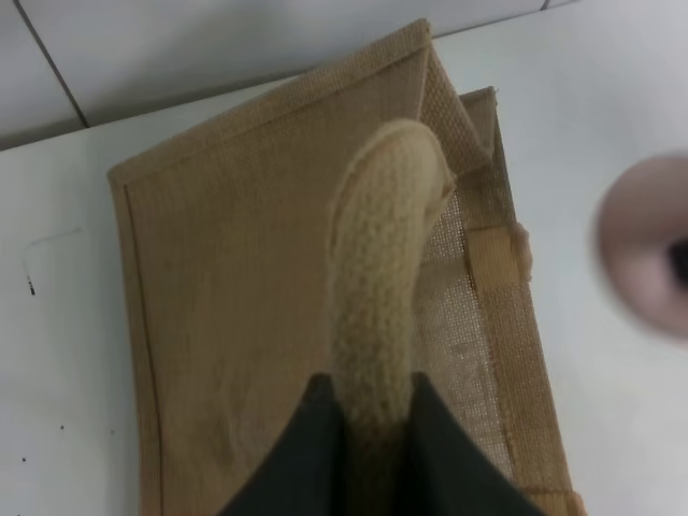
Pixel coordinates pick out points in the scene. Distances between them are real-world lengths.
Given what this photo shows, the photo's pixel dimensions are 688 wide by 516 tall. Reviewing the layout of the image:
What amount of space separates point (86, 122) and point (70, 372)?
0.172 metres

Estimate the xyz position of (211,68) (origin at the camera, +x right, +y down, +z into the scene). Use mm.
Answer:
(-91, -127, 431)

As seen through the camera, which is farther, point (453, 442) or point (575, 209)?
point (575, 209)

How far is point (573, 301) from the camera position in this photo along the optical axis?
0.391 meters

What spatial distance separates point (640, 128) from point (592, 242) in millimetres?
90

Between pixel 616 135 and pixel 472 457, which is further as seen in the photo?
pixel 616 135

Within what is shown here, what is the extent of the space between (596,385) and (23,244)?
0.348m

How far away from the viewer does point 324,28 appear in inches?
16.76

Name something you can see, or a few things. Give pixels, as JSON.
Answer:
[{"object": "bag", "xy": [237, 280]}, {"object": "peach", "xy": [644, 246]}]

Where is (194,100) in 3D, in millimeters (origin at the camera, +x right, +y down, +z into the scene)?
(-108, -112, 455)

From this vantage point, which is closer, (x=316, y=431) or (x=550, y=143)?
(x=316, y=431)

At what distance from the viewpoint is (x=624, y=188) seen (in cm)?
40.9

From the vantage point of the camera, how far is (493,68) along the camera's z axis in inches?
16.82

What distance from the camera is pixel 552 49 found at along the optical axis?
43.8 centimetres

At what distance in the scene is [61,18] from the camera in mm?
348

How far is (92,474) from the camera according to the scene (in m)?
0.369

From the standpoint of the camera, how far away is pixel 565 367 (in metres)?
0.376

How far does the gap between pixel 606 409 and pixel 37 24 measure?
0.376m
